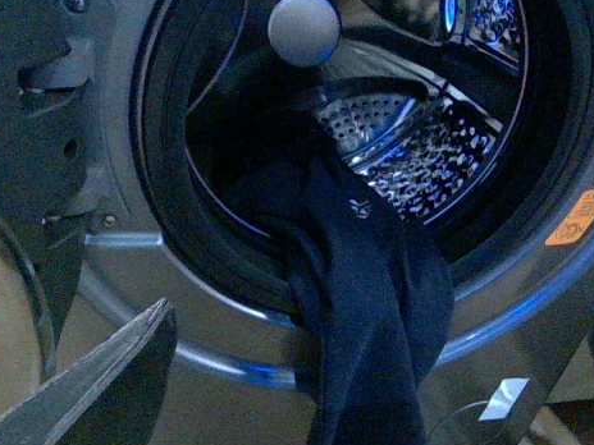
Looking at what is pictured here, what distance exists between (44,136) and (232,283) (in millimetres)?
199

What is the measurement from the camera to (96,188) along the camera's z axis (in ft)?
1.118

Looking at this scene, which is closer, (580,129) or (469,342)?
(580,129)

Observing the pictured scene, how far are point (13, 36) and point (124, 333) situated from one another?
8.08 inches

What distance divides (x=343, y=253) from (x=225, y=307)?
0.112 meters

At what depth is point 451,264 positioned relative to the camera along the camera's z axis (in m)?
0.505

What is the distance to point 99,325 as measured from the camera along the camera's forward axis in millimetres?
407

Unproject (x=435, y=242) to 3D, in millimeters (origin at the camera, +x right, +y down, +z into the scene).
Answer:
(146, 21, 528)

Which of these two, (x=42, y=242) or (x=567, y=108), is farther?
(x=567, y=108)

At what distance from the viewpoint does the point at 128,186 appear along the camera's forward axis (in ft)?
1.149

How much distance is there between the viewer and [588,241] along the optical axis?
46.8cm

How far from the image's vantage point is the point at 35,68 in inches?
10.40

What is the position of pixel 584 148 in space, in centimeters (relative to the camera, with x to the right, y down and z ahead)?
(24.0, -6.2, 40.9)

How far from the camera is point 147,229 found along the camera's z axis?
0.375m

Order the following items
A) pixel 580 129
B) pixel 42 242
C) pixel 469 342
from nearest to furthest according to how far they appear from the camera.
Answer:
pixel 42 242, pixel 580 129, pixel 469 342

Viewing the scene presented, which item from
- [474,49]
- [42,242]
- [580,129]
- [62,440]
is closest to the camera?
[62,440]

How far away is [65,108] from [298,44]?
0.539m

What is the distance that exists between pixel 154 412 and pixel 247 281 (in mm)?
341

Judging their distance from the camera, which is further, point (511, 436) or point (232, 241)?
point (511, 436)

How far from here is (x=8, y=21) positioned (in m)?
0.233

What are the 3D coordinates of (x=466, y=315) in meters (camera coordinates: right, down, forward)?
(0.172, 0.094, 0.507)

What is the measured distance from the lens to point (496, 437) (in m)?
0.657

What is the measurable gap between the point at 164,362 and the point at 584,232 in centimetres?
47.0
